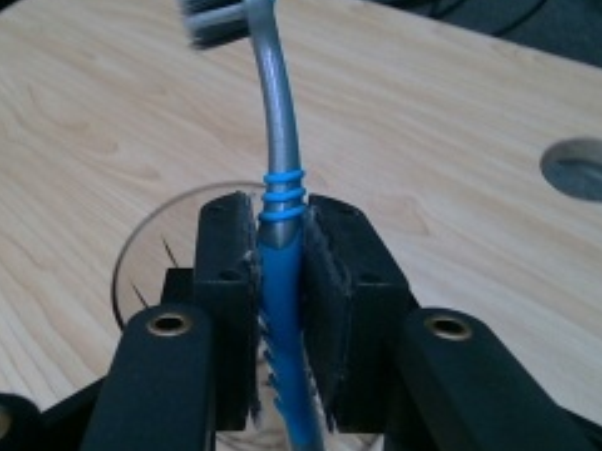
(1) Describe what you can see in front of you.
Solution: My two black gripper jaws are in the foreground, with a blue and grey item held upright between them. Behind them is a light wood-grain tabletop with a clear, round-rimmed object on it. There is a hole in the table on the right, and a dark area with cables beyond its far edge.
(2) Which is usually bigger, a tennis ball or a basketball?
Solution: A basketball
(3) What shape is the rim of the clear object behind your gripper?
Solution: Its rim is round.
(4) Tell me how far into the scene point (71, 374) sits, measured from the camera. [centimeters] Round it.
Solution: 27 cm.
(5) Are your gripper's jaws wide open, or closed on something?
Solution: Closed on something
